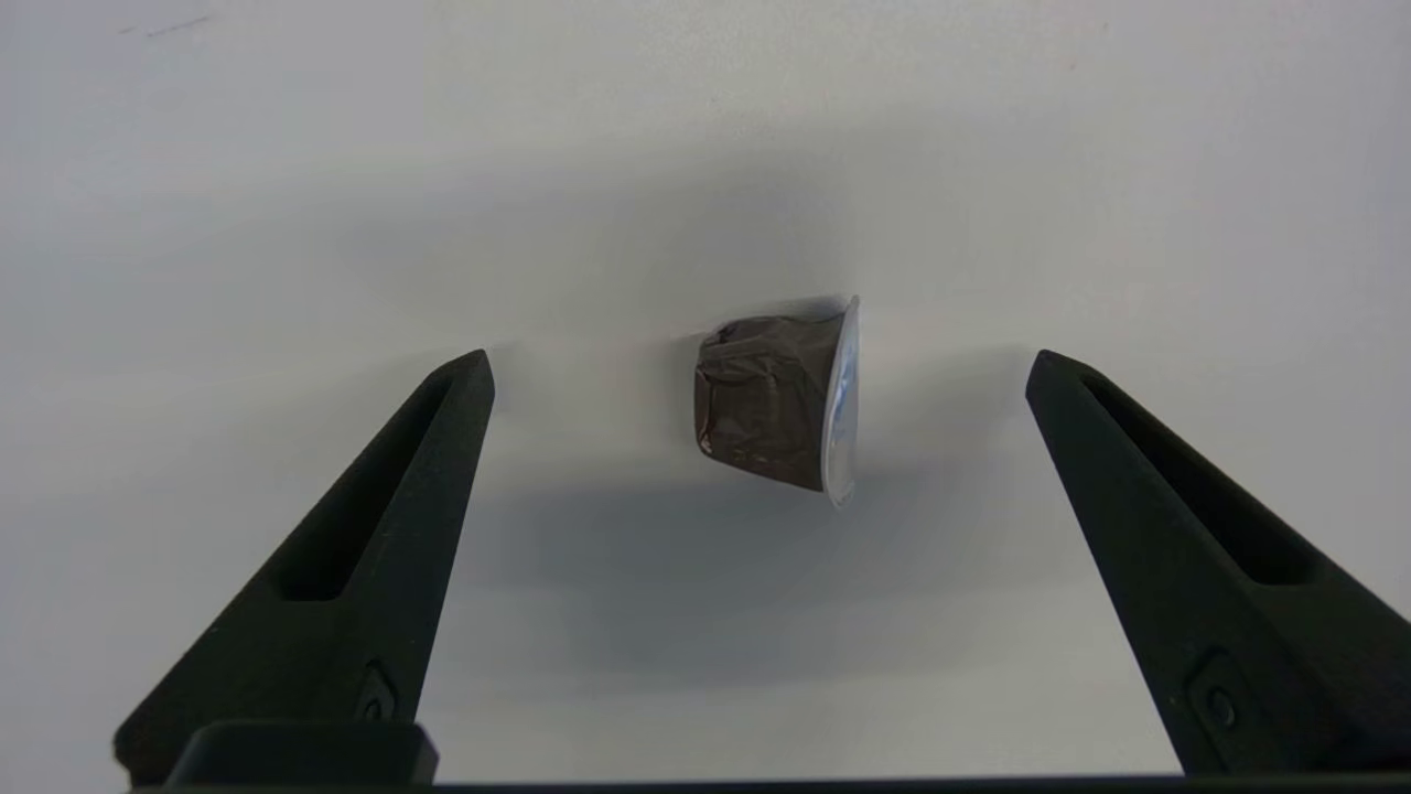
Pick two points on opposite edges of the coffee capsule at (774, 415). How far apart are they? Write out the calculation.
Actual span: about 2.9 cm
Edges: (774, 480), (776, 313)
Apparent span = sqrt((776 - 774)^2 + (480 - 313)^2) = 167 px
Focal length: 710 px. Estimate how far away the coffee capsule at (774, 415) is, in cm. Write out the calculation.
Distance = focal length * actual span / apparent span = 710 * 2.9 / 167 = 12.3 cm
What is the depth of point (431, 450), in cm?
9.3
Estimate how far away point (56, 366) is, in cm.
13.3
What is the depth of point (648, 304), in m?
0.130
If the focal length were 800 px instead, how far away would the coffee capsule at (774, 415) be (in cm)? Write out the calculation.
Distance = focal length * actual span / apparent span = 800 * 2.9 / 167 = 13.9 cm
